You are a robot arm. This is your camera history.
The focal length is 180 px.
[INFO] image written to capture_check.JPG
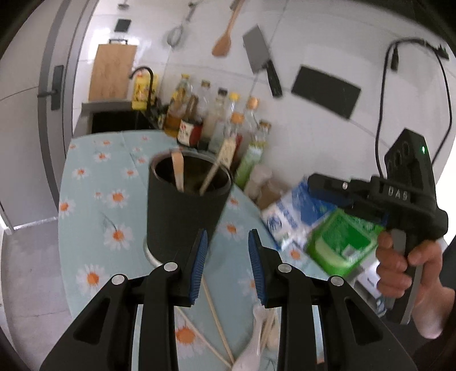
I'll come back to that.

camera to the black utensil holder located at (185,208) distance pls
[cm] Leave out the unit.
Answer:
18.1
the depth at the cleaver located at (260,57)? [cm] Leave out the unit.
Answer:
42.4
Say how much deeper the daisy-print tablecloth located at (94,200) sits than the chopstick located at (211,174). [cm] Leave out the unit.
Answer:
5.3
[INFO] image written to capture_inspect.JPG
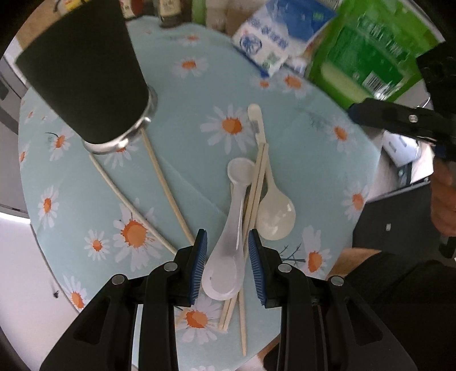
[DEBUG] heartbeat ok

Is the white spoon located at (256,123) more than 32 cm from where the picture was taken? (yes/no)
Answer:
No.
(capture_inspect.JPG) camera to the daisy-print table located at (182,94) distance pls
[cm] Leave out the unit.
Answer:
19.7
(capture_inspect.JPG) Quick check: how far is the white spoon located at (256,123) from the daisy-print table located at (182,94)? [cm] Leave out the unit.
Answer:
10.2
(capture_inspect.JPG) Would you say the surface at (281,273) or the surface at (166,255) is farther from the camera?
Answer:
surface at (166,255)
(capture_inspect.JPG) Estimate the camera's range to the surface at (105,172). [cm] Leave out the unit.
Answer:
16.6
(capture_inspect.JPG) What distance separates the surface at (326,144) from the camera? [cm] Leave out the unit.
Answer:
19.9
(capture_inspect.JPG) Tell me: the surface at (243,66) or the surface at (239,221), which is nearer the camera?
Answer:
surface at (239,221)
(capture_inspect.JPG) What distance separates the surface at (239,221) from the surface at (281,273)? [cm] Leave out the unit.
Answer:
8.6
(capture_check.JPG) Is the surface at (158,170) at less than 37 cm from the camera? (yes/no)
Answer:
Yes.
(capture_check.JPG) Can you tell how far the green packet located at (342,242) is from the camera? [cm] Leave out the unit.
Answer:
32.4
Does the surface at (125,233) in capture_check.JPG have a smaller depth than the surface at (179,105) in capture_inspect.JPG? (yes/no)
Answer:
No.
